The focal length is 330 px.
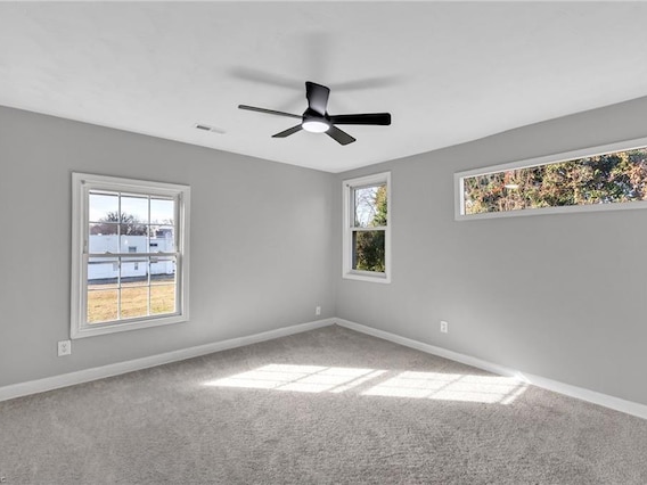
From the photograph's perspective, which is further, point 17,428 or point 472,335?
point 472,335

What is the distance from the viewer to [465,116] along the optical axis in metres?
2.93

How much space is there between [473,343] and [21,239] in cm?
444

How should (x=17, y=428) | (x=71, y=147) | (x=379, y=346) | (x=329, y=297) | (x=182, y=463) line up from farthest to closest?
(x=329, y=297) > (x=379, y=346) > (x=71, y=147) > (x=17, y=428) > (x=182, y=463)

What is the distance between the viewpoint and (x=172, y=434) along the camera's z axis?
90.6 inches

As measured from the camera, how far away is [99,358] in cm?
324

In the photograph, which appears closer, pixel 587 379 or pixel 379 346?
pixel 587 379

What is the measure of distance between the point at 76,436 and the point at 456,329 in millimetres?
3529

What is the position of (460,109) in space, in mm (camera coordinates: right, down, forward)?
(1187, -1143, 2787)

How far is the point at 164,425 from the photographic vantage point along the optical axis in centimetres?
241

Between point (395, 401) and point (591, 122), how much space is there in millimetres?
2906

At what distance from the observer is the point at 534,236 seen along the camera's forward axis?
307 centimetres

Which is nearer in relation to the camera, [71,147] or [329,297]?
[71,147]

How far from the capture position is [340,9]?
1604 mm

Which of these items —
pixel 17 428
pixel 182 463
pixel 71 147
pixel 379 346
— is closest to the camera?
pixel 182 463

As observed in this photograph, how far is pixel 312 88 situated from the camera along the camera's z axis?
2.23 m

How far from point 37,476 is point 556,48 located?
3.90m

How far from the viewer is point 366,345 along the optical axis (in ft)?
13.8

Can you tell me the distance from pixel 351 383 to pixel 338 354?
0.76 metres

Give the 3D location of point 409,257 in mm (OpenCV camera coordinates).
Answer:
(1125, 202, 4226)

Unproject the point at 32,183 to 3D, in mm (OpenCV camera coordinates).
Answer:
(-2537, -511, 2917)

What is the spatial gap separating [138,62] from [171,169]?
169cm

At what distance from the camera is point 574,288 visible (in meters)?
2.82
